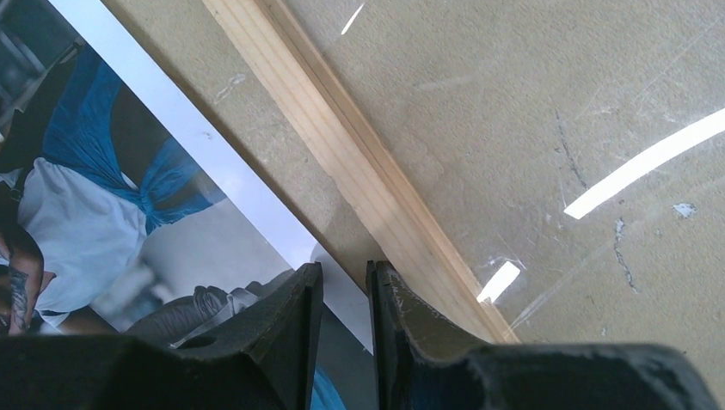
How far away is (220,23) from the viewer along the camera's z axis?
0.13m

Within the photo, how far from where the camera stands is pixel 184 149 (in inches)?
5.69

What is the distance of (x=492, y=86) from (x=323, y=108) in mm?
60

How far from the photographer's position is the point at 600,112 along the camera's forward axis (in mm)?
125

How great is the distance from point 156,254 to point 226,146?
57 mm

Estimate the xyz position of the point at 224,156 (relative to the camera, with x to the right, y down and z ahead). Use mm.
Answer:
(-53, -19, 144)

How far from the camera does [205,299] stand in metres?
0.16

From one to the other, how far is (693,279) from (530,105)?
0.09 meters

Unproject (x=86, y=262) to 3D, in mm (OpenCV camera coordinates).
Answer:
(-120, 25, 160)

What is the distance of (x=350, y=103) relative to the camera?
0.453 feet

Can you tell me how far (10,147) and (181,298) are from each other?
0.303ft

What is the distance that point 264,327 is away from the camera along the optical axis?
0.08 m

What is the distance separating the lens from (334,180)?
0.14 m

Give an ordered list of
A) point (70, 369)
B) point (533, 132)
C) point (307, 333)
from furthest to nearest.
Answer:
point (533, 132)
point (307, 333)
point (70, 369)

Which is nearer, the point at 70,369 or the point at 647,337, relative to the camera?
the point at 70,369

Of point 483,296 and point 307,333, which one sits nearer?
point 307,333

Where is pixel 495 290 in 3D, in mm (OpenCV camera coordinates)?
(52, 34, 144)

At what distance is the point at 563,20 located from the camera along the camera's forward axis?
12.1cm

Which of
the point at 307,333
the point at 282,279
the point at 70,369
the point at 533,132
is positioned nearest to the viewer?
the point at 70,369

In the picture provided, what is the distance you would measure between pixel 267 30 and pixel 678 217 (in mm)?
161

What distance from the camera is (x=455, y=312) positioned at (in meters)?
0.14

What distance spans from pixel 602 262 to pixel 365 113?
0.343 feet
